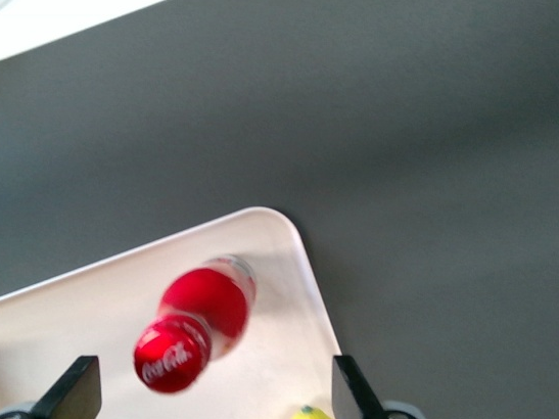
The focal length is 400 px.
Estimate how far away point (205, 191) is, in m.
0.324
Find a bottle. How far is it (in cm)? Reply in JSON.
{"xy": [198, 324], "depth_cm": 17.4}
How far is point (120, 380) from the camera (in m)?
0.328
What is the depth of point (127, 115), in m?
0.328
